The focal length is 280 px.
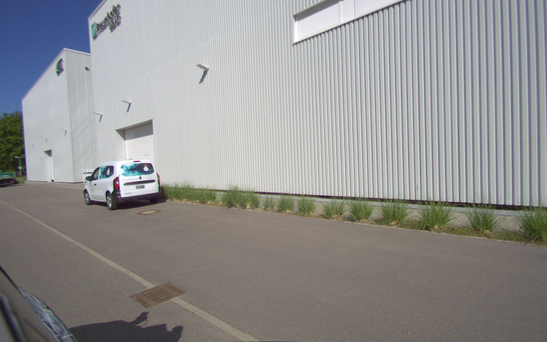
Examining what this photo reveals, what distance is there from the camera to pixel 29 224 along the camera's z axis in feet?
29.0

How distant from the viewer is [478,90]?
679 cm

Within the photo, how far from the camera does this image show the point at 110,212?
1036cm

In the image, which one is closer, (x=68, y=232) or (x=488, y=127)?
(x=488, y=127)

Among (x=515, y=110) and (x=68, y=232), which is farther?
(x=68, y=232)

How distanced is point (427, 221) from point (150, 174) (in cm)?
941

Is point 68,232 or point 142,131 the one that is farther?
point 142,131

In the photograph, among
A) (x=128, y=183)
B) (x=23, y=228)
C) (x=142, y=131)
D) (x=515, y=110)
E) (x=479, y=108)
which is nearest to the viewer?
(x=515, y=110)

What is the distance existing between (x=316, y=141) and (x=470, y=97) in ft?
14.8

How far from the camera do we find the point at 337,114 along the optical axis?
367 inches

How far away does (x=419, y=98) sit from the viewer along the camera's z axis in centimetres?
769

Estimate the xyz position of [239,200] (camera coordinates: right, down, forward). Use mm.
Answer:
(-970, 944, 9163)

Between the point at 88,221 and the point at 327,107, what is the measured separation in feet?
27.4

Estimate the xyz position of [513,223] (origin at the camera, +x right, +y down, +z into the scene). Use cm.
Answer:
(427, 91, 496)

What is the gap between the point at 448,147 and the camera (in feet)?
23.9

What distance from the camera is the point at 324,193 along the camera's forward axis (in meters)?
9.78

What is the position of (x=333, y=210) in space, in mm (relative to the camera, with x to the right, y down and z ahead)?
(1552, 955, 6868)

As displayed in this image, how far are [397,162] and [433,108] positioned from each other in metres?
1.65

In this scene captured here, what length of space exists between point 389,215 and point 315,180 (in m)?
4.23

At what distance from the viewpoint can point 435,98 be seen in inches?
292

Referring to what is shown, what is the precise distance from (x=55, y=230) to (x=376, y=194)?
29.9 feet

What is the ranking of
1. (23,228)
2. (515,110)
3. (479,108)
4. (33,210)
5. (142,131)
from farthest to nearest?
(142,131)
(33,210)
(23,228)
(479,108)
(515,110)

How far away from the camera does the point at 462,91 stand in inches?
278
